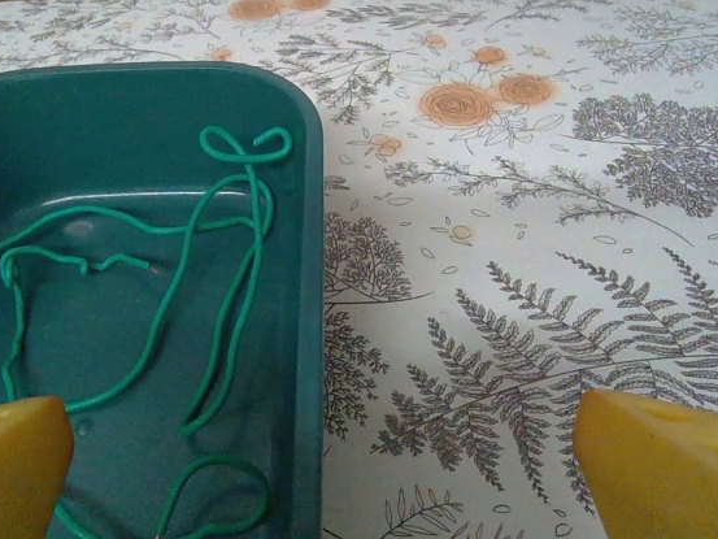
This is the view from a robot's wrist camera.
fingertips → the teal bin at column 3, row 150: 17.5 cm
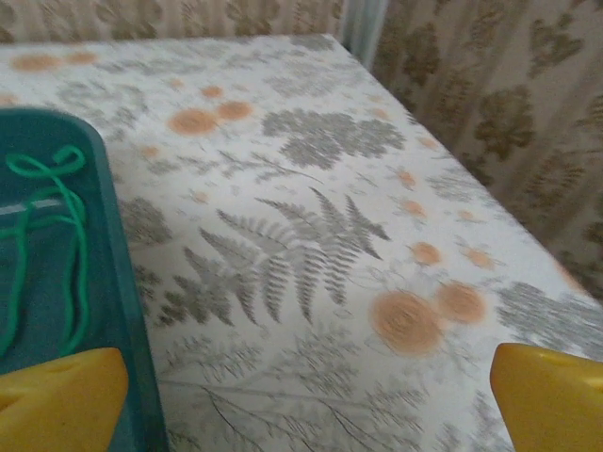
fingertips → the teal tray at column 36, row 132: 20.1 cm
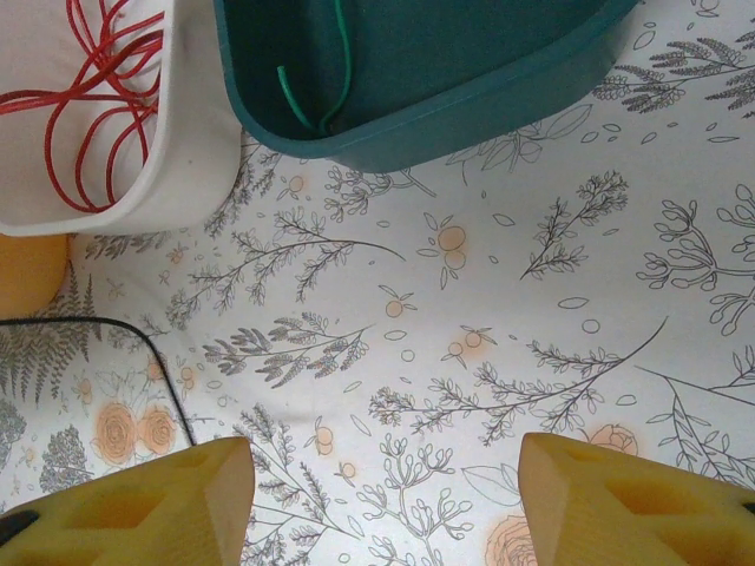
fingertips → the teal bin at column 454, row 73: 18.1 cm
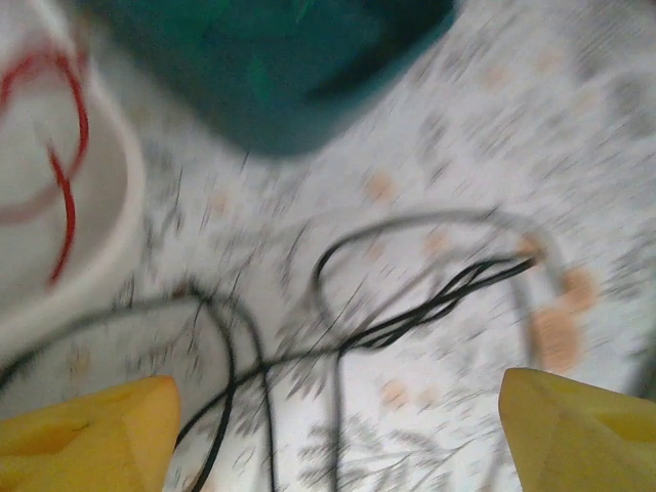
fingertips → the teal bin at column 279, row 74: 20.8 cm
